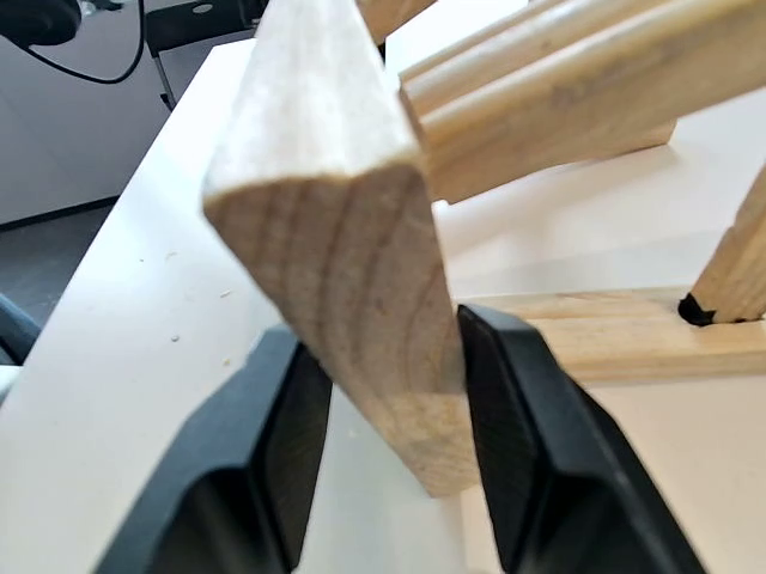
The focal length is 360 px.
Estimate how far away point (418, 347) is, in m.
0.073
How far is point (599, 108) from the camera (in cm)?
9.6
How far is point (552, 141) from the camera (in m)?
0.102
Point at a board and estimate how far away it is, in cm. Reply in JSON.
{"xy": [335, 239], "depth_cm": 5.5}
